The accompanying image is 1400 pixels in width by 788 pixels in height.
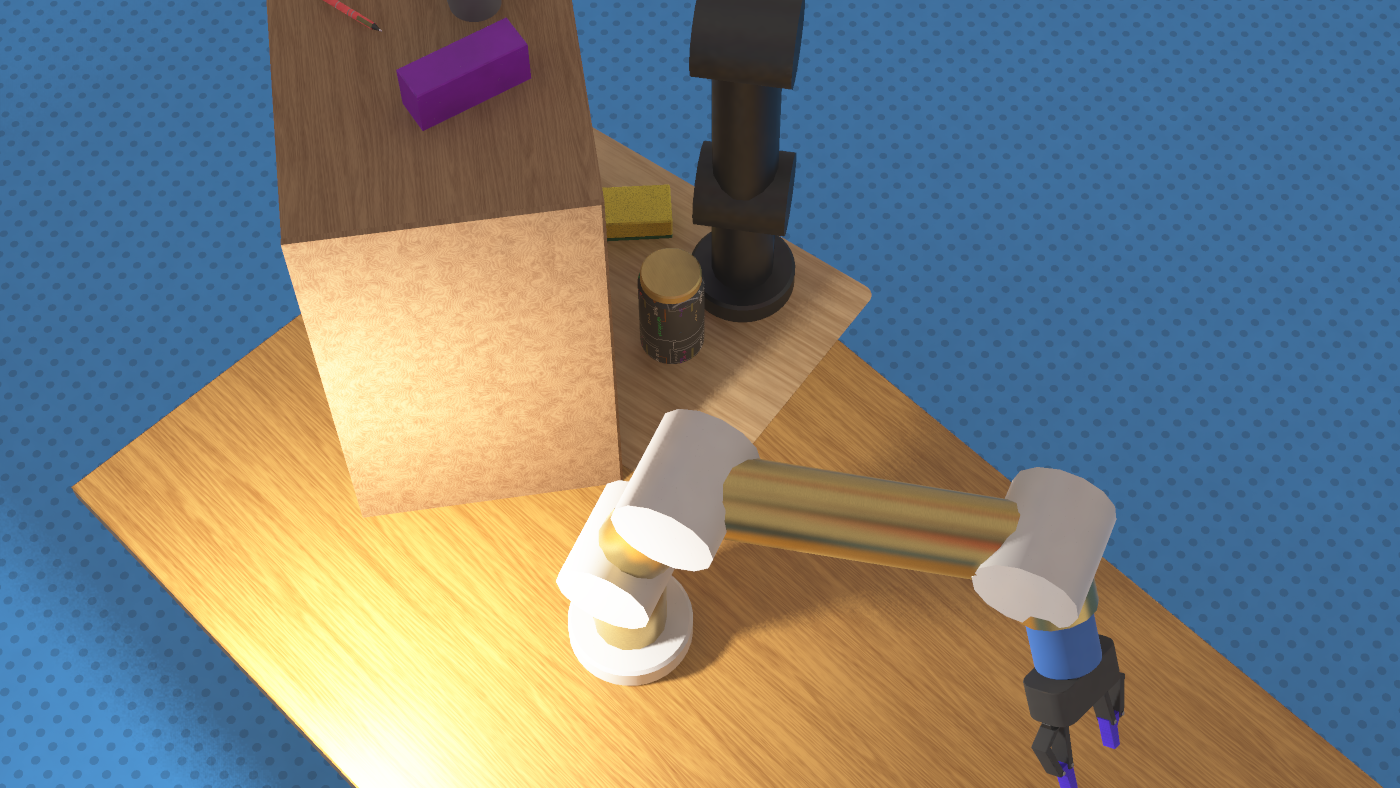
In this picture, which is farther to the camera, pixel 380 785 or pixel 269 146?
pixel 269 146

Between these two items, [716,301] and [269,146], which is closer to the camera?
[716,301]

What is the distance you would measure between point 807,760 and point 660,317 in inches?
21.68

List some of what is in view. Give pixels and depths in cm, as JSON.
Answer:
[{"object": "sponge", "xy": [638, 212], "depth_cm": 263.4}, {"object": "jar", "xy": [671, 306], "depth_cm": 244.9}]

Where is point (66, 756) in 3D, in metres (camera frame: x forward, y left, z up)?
(3.002, 0.916, -0.524)

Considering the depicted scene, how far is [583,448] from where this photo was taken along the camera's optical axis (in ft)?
7.847

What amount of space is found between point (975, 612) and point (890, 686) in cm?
13.7

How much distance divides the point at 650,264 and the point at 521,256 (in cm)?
42.6

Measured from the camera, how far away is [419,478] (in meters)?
2.393

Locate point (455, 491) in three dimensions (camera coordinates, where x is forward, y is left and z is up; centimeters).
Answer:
(243.2, 28.6, -11.4)

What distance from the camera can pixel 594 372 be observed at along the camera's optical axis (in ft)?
7.397

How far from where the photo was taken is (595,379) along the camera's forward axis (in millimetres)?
2267

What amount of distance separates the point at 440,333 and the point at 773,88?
0.450 metres

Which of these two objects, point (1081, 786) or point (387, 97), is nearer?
point (387, 97)

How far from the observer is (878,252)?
345.8 centimetres

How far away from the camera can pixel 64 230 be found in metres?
3.483

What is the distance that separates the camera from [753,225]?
7.985ft

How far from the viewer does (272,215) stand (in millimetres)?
3499
